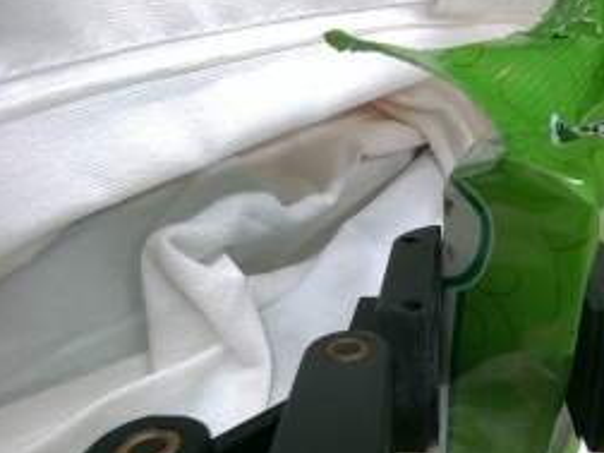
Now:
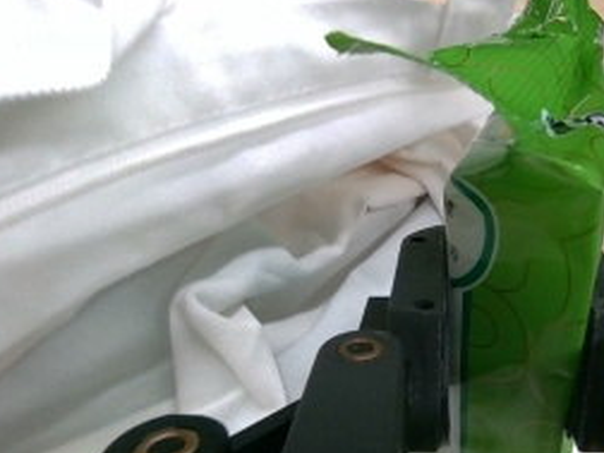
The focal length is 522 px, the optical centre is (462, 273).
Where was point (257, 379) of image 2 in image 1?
[239, 335]
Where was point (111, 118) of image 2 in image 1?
[66, 24]
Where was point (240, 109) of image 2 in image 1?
[222, 28]
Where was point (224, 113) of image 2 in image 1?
[203, 32]
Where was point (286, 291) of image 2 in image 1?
[273, 240]
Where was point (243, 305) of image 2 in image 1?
[224, 253]
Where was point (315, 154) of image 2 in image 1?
[306, 88]
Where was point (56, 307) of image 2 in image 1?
[5, 245]
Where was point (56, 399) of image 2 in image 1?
[12, 348]
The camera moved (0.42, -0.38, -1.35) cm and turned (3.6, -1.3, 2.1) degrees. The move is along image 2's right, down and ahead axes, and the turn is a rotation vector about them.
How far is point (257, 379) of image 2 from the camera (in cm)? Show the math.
Same point in image 1: (239, 335)
Lens distortion: small
Corrected for the turn = (239, 335) rotated by (-3.6, 1.3, -2.1) degrees = (254, 376)
Shift in x = 254 − 257 = -3 px, too small to triangulate
Depth by eye ≈ 16.0 cm
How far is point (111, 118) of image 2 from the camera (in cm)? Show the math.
Same point in image 1: (66, 24)
Lens distortion: small
Corrected for the turn = (66, 24) rotated by (-3.6, 1.3, -2.1) degrees = (86, 81)
Shift in y = 81 − 118 = -37 px
Pixels from centre = 81 − 273 = -192 px
Depth = (focal length × move down − pixels from centre × move ahead) / shift = (522 × (-0.38) − (-192) × (-1.35)) / (-37) = (-198.36 − 259.2) / (-37) = -457.56 / (-37) = 12.4 cm
